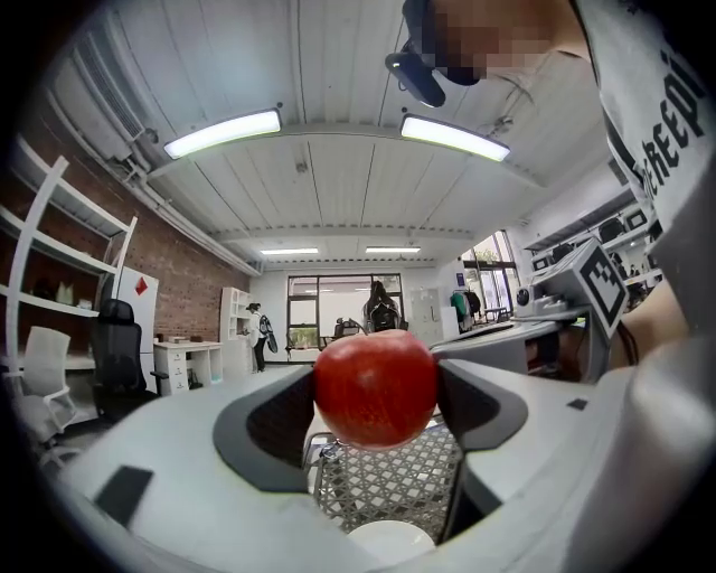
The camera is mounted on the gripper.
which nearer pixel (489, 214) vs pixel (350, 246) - Pixel (489, 214).
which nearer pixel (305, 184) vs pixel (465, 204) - Pixel (305, 184).
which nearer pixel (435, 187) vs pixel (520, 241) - Pixel (435, 187).
